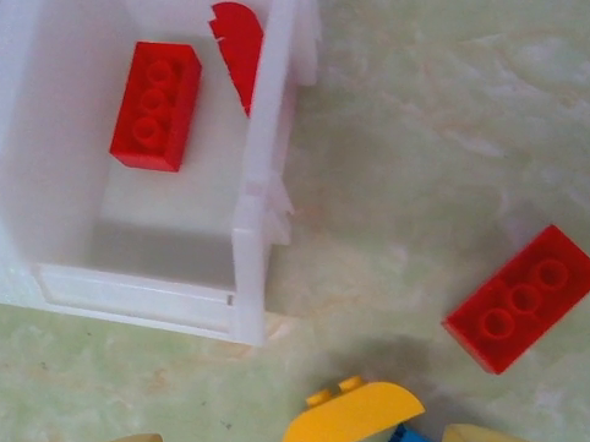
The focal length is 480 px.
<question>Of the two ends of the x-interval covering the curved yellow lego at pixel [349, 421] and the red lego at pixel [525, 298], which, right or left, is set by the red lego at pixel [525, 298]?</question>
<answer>right</answer>
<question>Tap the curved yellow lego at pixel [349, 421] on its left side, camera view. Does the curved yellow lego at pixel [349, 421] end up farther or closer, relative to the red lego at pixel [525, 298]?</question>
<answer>closer</answer>
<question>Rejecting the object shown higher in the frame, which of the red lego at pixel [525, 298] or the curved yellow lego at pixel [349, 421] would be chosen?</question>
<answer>the curved yellow lego</answer>
